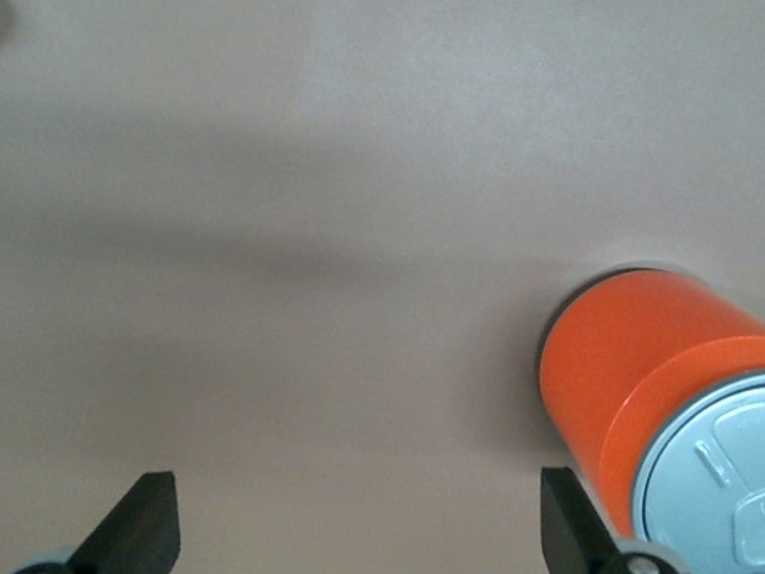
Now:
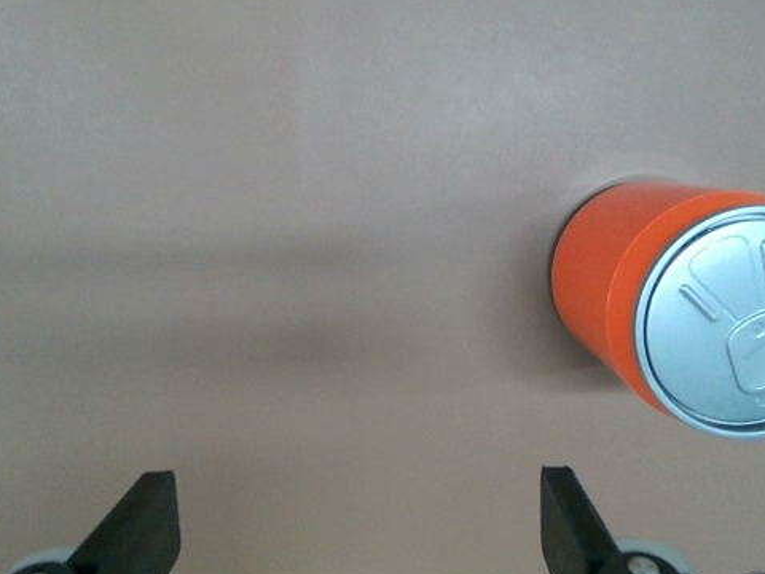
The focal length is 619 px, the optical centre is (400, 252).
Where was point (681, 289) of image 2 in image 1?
[697, 448]
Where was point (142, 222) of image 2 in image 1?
[91, 217]
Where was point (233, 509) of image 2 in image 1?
hidden
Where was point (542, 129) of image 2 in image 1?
[564, 194]
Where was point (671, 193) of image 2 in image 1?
[699, 314]
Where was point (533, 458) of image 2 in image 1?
[483, 533]
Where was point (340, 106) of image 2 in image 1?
[341, 126]
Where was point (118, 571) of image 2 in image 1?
on the gripper
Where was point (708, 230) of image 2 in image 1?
[743, 389]
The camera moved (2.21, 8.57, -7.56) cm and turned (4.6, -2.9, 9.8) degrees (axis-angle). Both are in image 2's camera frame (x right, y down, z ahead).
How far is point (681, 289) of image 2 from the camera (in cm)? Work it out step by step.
Match in image 1: (697, 448)
Lens distortion: small
With the camera's turn undone = (697, 448) rotated by (-4.6, 2.9, -9.8) degrees = (780, 450)
Shift in y = 450 - 289 = 161 px
Pixels from centre = 450 - 252 = 198 px
Depth = (focal length · move down - pixels from centre · move ahead) / shift = (619 · 8.57 - 198 · (-7.56)) / 161 = (5304.83 - (-1496.88)) / 161 = 6801.71 / 161 = 42.2 cm
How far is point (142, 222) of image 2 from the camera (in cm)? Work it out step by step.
Match in image 1: (91, 217)
Lens distortion: small
With the camera's turn undone = (91, 217) rotated by (-4.6, 2.9, -9.8) degrees = (131, 316)
Shift in y = 316 - 222 = 94 px
Pixels from centre = 316 - 252 = 64 px
Depth = (focal length · move down - pixels from centre · move ahead) / shift = (619 · 8.57 - 64 · (-7.56)) / 94 = (5304.83 - (-483.84)) / 94 = 5788.67 / 94 = 61.6 cm
